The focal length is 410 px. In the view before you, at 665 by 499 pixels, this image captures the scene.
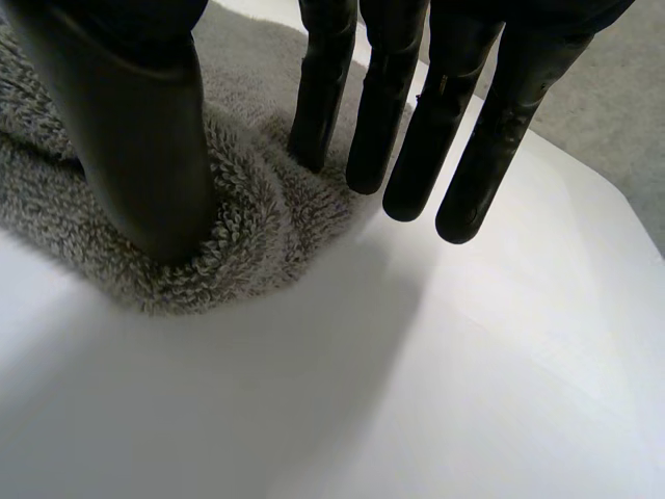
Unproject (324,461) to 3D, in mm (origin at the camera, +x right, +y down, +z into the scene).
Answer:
(-1, 57, 109)

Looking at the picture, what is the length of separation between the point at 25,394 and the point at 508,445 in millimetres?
143

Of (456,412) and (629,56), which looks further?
(629,56)

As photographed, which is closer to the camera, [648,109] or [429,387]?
[429,387]

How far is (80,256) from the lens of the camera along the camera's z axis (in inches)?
4.43

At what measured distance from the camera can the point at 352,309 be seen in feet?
0.497

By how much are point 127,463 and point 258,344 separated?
0.045 meters

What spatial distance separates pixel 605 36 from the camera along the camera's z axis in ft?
1.788

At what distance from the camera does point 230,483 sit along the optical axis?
3.78 inches

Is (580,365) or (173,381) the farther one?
(580,365)

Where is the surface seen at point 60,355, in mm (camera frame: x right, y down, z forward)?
(-65, 26, 98)

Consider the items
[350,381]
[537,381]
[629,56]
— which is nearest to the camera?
[350,381]

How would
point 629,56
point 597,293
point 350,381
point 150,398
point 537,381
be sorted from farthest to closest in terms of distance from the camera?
point 629,56 > point 597,293 > point 537,381 > point 350,381 > point 150,398

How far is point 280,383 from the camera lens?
0.118 m

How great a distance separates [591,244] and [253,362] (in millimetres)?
333

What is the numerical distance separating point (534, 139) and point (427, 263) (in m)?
0.477

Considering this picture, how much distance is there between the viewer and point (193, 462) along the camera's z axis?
0.096 m

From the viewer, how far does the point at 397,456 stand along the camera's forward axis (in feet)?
0.387

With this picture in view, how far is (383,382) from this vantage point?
0.135 metres

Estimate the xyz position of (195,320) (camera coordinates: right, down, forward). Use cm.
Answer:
(-3.9, 2.2, 11.9)

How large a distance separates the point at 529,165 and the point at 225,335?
41.6 cm

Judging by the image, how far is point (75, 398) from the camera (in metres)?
0.094

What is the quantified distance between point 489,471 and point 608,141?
63.4 centimetres
